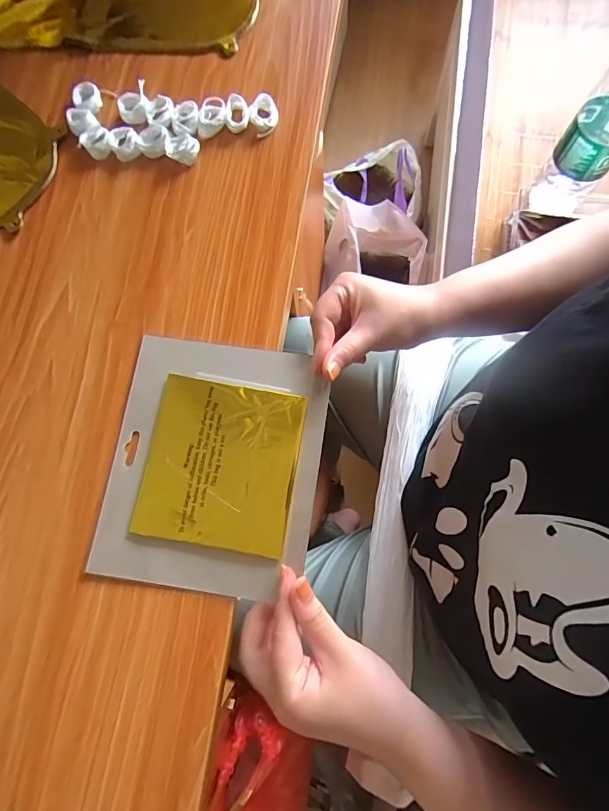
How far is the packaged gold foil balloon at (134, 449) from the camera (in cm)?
33.3
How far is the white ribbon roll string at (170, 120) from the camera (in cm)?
40.7
